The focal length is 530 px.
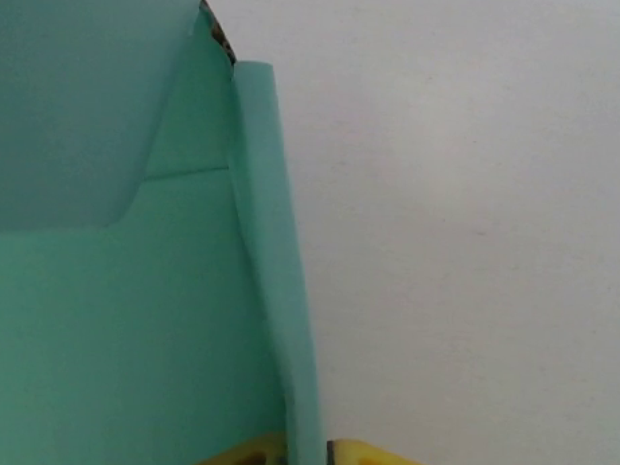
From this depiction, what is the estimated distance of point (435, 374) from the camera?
0.348ft

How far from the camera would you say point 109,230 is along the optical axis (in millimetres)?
101

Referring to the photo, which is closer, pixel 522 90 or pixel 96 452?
pixel 96 452

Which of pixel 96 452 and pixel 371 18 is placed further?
pixel 371 18

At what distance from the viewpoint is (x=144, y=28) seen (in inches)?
4.22

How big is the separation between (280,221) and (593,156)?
0.235ft

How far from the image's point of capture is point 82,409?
3.83 inches

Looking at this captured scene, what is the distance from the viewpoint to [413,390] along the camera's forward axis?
0.345 ft

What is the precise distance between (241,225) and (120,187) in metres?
0.024

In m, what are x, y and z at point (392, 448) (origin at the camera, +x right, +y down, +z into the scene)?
(0.017, 0.044, 0.103)

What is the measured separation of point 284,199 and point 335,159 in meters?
0.016

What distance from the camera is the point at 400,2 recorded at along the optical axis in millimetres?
120

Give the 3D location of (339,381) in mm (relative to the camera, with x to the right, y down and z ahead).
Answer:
(6, 30, 105)

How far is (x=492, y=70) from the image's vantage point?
0.118 metres

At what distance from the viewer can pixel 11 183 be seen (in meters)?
0.101

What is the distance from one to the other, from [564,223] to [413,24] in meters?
0.055

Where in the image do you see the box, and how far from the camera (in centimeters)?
[62, 344], 9.8 centimeters
